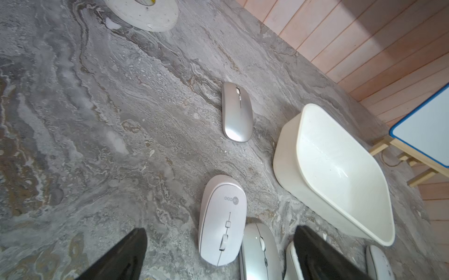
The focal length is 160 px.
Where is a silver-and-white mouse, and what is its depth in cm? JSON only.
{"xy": [259, 256], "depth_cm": 19.3}
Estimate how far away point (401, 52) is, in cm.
46.0
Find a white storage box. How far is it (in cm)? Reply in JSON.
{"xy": [328, 171], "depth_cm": 34.3}
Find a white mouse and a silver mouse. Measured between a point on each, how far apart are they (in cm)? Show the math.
White mouse: pixel (223, 202), depth ≈ 18.7 cm
Silver mouse: pixel (236, 102), depth ≈ 26.0 cm
Difference in the image plane ≈ 13.1 cm
Depth difference = 26.0 - 18.7 = 7.3 cm
Distance = √(difference in the image plane² + depth difference²) = √(13.1² + 7.3²) = 15.0 cm
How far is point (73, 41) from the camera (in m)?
0.203
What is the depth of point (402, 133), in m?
0.367
